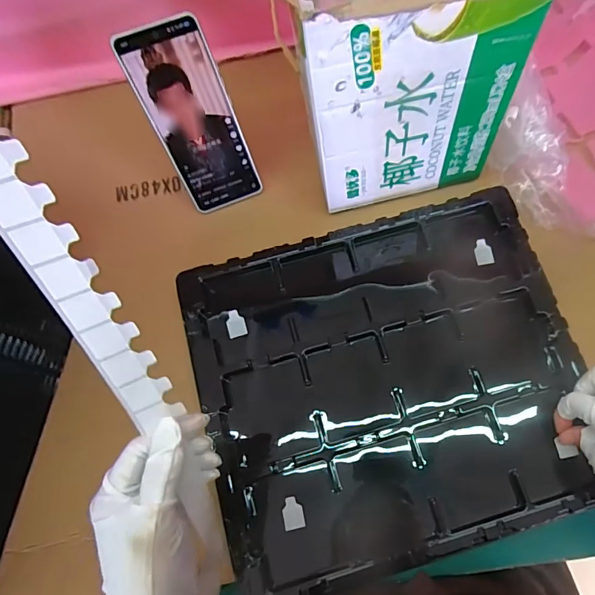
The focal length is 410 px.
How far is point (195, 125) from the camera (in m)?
0.40
